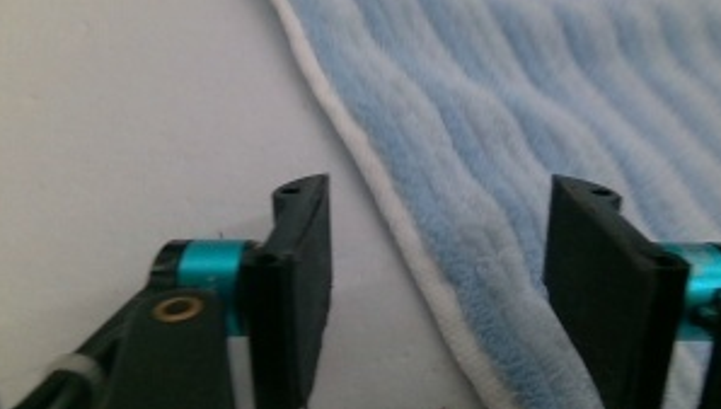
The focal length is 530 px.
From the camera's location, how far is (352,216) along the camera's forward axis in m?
0.123

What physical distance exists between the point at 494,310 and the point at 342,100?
68mm

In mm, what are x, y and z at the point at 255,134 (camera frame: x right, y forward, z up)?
(-26, 132, 18)

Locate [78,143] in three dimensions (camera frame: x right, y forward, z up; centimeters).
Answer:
(-6.5, 12.4, 1.4)

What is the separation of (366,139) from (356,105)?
1.2cm

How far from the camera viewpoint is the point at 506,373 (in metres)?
0.108

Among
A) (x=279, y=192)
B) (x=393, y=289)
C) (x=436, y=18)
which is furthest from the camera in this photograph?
(x=436, y=18)

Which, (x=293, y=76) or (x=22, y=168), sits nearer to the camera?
(x=22, y=168)

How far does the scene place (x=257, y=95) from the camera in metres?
0.139

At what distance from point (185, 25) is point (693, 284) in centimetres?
13.8

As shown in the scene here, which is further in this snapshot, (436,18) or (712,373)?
(436,18)

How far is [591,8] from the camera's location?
0.183m

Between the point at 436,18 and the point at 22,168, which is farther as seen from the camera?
the point at 436,18

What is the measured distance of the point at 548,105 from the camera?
153 mm

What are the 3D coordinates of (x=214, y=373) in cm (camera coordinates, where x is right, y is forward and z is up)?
(-1.6, 5.9, -1.8)

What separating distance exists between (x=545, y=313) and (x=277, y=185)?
68mm

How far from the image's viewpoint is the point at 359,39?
0.156 metres

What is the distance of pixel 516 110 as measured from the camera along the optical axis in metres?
0.150

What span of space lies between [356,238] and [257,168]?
0.097ft

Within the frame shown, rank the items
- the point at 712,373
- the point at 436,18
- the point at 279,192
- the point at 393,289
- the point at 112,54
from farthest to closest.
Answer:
the point at 436,18
the point at 112,54
the point at 393,289
the point at 279,192
the point at 712,373

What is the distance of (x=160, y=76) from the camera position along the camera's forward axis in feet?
0.453

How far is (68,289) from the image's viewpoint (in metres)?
0.106

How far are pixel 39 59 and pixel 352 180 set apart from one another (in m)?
0.085
